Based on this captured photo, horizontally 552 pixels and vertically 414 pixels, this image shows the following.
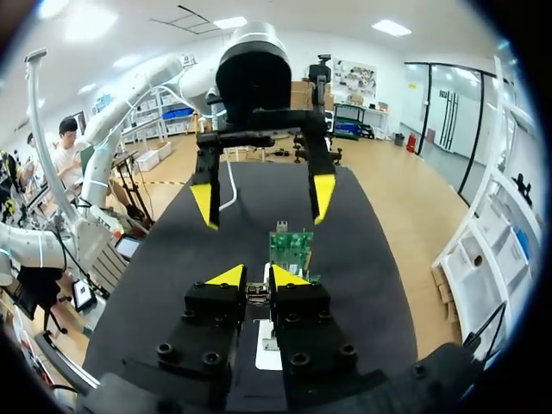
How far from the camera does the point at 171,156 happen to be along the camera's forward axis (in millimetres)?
2959

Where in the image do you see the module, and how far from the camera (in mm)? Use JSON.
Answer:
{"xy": [256, 295], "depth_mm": 97}

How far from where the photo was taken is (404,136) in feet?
10.934

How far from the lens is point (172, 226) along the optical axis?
491 mm

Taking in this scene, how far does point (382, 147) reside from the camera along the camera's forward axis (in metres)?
3.015

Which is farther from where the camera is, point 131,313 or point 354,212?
point 354,212

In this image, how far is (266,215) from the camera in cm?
51.8

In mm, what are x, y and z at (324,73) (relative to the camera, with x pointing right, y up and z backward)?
(764, 1647, -1834)

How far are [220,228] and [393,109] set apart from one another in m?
4.799

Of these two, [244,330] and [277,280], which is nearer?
[277,280]

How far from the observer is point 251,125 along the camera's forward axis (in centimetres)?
17.3

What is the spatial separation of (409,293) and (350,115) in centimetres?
373.2

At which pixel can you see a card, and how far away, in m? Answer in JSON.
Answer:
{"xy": [291, 247], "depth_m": 0.279}

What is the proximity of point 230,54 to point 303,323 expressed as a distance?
184mm

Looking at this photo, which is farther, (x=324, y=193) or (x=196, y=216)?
(x=196, y=216)

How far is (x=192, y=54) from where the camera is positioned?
3.007m

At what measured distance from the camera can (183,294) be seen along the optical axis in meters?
0.319

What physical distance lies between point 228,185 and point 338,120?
356.3cm

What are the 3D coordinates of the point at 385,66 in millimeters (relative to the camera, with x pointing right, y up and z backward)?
(2775, 3106, -2612)
